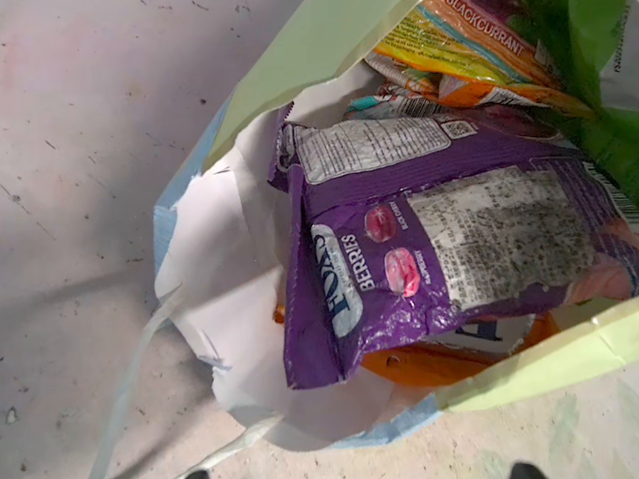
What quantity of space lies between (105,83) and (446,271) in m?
0.19

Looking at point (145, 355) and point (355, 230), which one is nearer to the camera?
point (355, 230)

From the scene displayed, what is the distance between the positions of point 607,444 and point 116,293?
30.0cm

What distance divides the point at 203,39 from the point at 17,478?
0.21 metres

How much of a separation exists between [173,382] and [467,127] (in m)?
0.16

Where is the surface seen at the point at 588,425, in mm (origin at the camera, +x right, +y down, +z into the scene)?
(171, 109, 310)

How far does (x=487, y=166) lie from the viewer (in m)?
0.18

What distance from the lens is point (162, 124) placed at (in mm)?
255

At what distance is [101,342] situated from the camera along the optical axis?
0.21 metres

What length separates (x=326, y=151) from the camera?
18.4 centimetres

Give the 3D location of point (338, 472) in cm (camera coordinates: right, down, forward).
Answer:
(1.1, 9.9, 23.8)

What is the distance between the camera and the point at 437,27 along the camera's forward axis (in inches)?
7.81

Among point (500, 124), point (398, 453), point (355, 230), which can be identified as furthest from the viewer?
point (398, 453)

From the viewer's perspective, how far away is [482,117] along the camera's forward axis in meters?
0.20

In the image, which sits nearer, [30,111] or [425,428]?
[30,111]

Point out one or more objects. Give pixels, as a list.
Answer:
- paper bag (344, 22)

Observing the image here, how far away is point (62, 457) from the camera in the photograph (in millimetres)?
199

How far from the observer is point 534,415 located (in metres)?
0.29
